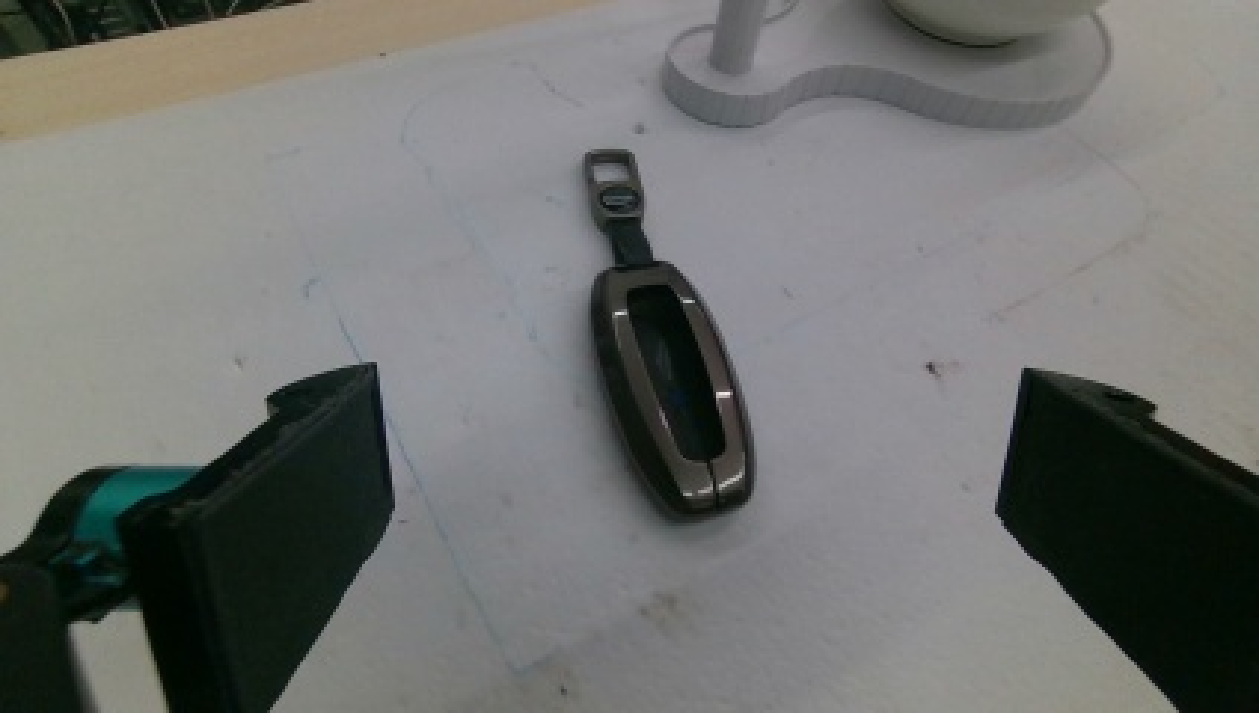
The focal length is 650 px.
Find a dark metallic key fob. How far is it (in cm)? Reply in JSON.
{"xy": [675, 396], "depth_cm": 19.3}
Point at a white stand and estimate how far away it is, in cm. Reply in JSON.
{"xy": [835, 49], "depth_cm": 30.8}
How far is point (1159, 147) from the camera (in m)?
0.32
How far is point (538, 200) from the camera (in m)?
0.25
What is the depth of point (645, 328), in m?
0.20
